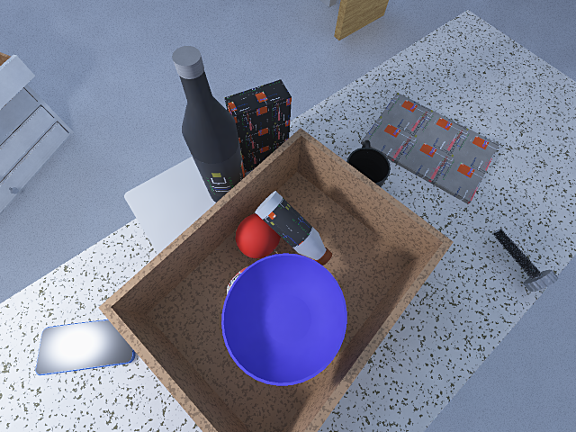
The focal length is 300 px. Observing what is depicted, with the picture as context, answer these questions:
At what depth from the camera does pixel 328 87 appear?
158.2cm

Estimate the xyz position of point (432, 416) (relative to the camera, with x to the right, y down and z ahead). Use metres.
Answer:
(0.221, 0.306, 0.460)

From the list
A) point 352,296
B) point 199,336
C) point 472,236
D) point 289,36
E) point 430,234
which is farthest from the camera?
point 289,36

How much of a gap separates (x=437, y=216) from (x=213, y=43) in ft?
5.30

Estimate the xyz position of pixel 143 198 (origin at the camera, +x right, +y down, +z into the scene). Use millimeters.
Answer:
(-280, -34, 584)

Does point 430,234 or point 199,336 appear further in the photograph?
point 199,336

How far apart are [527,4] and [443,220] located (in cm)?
224.9

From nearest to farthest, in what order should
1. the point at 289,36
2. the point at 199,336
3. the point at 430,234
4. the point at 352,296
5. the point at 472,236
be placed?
the point at 430,234, the point at 199,336, the point at 352,296, the point at 472,236, the point at 289,36

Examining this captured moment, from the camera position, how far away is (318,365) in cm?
36.5

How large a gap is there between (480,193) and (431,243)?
0.24 m

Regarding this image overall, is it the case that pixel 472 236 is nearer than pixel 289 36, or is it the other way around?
pixel 472 236

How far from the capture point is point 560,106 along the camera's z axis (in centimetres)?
71.2

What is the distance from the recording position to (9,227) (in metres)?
1.23

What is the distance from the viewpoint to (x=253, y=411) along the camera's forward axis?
452 mm

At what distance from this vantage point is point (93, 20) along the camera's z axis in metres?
1.72

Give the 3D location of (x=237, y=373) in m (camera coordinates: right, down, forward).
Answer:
(-0.080, 0.247, 0.471)

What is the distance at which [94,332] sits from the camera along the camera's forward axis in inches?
18.99

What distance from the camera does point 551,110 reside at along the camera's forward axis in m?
0.71

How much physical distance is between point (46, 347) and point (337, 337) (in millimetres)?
454

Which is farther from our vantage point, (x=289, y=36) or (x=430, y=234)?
(x=289, y=36)

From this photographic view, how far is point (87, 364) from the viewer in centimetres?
46.5

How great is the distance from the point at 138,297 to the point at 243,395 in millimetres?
217

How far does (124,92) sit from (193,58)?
1480 mm
